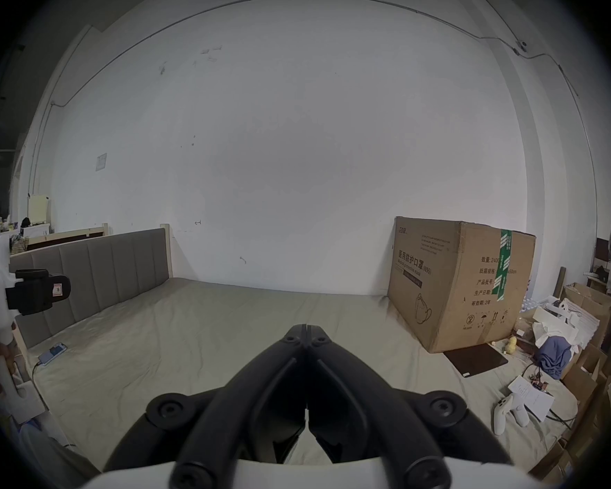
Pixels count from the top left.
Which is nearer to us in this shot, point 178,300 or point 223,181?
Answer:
point 178,300
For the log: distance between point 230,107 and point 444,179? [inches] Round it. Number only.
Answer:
59
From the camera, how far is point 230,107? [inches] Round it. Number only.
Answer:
42
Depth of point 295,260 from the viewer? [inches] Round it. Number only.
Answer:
47
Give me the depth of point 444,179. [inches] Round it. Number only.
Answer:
41
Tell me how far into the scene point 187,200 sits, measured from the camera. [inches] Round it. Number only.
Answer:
46
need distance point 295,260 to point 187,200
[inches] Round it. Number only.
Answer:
33
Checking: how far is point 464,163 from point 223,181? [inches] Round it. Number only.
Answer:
64
